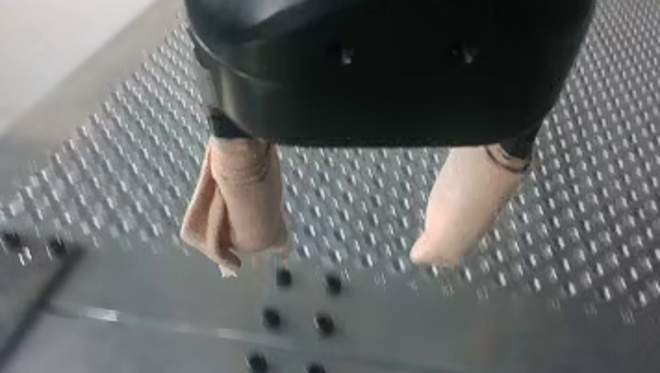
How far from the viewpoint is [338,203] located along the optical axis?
39.2 centimetres

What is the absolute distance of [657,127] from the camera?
48.5 cm

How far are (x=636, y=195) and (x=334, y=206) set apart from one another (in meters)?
0.218

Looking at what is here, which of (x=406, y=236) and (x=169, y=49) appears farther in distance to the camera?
(x=169, y=49)

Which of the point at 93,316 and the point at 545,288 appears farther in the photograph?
the point at 545,288

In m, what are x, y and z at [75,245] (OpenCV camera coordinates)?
(-0.158, 0.037, 0.348)

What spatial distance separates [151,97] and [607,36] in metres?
0.497

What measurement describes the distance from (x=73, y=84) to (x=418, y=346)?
397 millimetres

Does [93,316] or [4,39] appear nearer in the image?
[93,316]

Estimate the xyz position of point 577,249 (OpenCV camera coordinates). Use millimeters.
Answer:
(158, 40, 361)

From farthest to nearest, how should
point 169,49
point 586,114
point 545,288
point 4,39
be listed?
point 4,39 > point 169,49 > point 586,114 > point 545,288

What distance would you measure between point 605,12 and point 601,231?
0.435 meters

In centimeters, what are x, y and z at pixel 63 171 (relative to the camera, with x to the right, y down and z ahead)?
(-19.4, -1.1, 41.1)

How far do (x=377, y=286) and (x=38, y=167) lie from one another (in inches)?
10.45

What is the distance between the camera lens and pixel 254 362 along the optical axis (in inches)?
11.27

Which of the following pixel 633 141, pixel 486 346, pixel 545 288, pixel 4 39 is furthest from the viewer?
pixel 4 39

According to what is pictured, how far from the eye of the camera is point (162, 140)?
1.470 ft

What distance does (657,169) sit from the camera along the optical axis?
1.425ft

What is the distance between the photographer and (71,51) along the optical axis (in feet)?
5.237

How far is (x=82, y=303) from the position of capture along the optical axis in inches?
12.39

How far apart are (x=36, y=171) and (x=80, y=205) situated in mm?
58

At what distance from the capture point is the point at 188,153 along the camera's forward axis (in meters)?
0.435

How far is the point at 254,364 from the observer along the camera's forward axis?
0.285m
